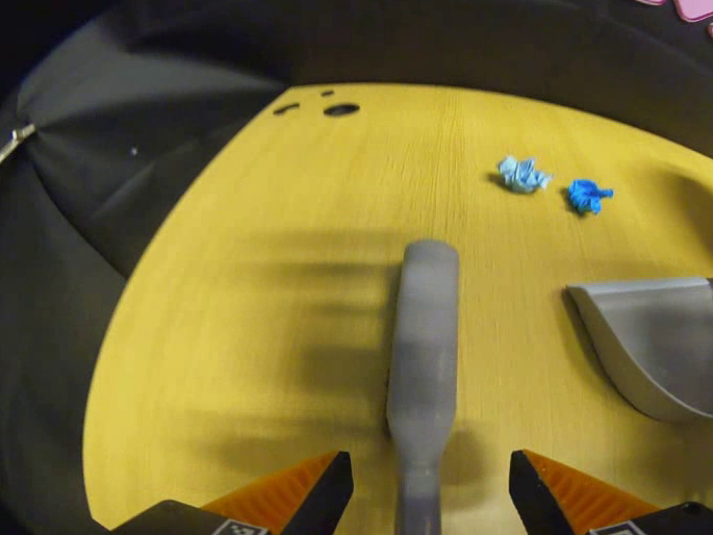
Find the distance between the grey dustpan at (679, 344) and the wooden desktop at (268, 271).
Estimated: 35.4 cm.
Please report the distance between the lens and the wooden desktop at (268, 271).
26.5 cm or so.
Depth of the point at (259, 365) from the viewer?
It's roughly 21.8 cm from the lens.
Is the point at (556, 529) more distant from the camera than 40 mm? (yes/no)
Yes.
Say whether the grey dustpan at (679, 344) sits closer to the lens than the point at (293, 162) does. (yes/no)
Yes.
